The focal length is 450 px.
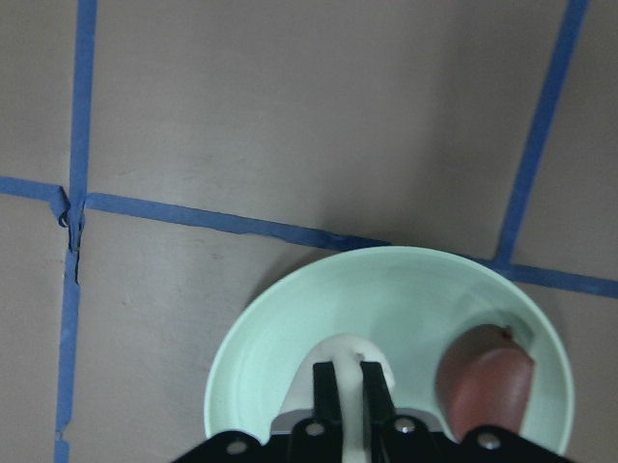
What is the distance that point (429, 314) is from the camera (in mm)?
251

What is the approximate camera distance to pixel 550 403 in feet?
0.819

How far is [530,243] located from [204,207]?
17.9 cm

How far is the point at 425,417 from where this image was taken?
123 millimetres

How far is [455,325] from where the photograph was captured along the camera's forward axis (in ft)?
0.822

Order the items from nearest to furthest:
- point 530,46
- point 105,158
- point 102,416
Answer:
point 530,46
point 105,158
point 102,416

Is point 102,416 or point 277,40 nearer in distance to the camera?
point 277,40

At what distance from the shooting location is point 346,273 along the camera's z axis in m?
0.244

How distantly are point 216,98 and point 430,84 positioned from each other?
0.359 ft

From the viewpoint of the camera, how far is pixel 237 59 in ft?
0.747

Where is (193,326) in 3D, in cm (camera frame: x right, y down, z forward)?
(-6.9, 5.5, 26.2)

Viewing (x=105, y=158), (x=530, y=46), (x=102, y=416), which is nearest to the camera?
(x=530, y=46)

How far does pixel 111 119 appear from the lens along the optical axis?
9.33 inches

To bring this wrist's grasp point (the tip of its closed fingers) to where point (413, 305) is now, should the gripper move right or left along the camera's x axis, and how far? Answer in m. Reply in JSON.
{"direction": "right", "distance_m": 0.044}

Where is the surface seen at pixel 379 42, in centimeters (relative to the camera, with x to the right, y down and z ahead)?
(3.4, -9.5, 22.3)

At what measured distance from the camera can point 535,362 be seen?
0.248 m

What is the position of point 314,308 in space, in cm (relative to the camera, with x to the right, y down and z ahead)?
(0.2, 4.2, 25.0)

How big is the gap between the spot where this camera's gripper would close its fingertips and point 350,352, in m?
0.014

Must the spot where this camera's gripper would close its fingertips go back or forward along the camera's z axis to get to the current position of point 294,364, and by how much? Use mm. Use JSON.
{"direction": "forward", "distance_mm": 98}

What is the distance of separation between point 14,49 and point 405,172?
213mm

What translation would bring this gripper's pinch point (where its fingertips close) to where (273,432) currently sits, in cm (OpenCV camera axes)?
(-2.3, -0.3, -3.8)

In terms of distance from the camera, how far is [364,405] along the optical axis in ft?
0.452

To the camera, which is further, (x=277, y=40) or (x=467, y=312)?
(x=467, y=312)

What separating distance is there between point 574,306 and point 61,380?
306 mm

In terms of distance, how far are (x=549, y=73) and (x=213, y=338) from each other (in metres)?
0.230

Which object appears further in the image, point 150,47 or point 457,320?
point 457,320

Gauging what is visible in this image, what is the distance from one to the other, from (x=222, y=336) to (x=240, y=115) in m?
0.127
